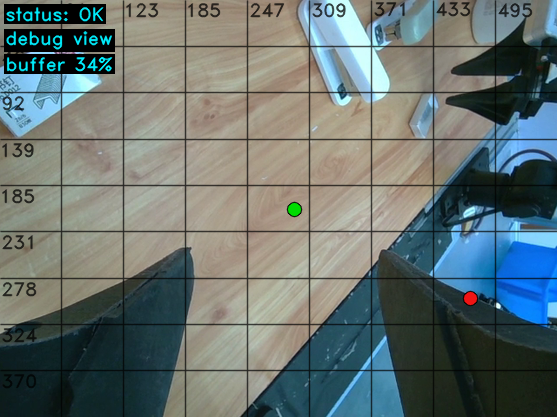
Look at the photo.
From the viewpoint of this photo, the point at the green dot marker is 373 millimeters away.
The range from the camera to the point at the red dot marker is 95 millimeters.
